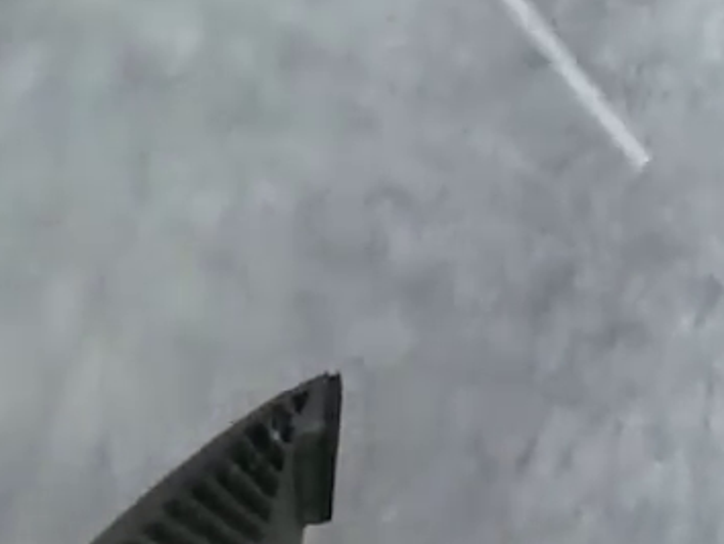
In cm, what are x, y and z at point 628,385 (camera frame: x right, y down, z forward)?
(6.5, 2.8, 22.1)

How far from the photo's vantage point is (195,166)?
0.194 metres

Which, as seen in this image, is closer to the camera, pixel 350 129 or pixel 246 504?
pixel 246 504

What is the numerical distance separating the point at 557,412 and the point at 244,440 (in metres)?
0.116

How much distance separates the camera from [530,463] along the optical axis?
213 mm

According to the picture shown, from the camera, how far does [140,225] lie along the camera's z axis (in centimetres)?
19.0

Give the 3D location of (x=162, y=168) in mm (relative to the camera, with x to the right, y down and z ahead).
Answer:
(-40, -21, 192)

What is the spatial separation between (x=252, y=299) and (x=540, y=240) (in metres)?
0.069

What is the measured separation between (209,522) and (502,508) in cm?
12.0

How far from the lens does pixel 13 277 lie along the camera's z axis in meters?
0.184

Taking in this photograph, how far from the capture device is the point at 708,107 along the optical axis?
0.231 meters

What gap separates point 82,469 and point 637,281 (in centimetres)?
13.2

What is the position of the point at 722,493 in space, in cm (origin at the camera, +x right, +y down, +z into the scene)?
(9.1, 5.6, 22.7)

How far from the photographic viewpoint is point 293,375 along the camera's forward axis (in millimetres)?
198

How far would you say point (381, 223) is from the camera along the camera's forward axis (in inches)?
8.06

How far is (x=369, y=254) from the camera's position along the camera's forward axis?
0.668ft

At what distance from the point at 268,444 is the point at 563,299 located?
0.117 meters

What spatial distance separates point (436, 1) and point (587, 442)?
0.360 ft

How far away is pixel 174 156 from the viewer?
19.3cm
